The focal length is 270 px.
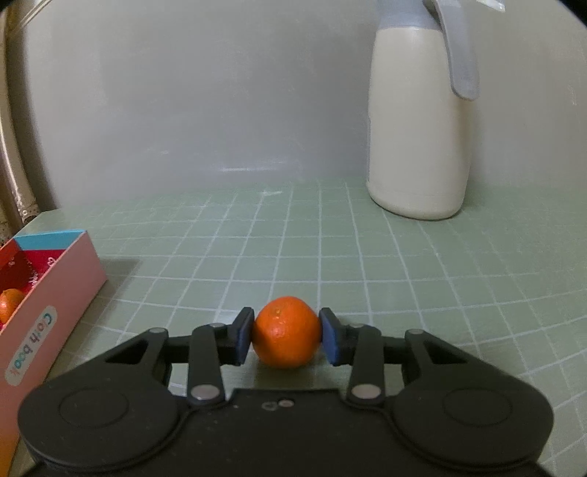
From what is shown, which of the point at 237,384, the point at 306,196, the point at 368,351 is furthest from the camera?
the point at 306,196

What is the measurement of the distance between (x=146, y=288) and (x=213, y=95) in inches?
11.51

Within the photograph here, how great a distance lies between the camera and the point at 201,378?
2.44 inches

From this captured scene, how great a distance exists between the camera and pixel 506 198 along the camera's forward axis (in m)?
0.31

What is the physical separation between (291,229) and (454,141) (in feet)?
0.64

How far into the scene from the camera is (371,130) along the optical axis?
0.27 meters

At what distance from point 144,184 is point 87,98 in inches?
8.82

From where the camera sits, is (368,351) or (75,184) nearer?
(368,351)

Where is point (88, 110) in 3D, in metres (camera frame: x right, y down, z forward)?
(-0.380, -0.268, 0.371)

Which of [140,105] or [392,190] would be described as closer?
[392,190]

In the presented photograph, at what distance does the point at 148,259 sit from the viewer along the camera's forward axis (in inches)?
10.15

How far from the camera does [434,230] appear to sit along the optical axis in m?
0.26

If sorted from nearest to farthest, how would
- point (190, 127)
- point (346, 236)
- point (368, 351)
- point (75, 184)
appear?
point (368, 351), point (346, 236), point (190, 127), point (75, 184)

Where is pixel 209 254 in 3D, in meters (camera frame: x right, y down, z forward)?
(-0.074, 0.004, 0.258)

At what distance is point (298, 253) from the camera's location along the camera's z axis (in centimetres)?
24.6

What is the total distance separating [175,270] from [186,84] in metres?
0.29

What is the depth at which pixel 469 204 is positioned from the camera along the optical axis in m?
0.30

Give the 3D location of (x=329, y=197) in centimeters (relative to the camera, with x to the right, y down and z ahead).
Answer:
(5.5, -6.5, 33.8)

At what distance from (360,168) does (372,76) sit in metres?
0.15

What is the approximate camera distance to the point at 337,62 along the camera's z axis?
0.990 ft

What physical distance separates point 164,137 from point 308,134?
0.23 m

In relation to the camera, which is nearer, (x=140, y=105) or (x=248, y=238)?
(x=248, y=238)

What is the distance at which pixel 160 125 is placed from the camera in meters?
0.38
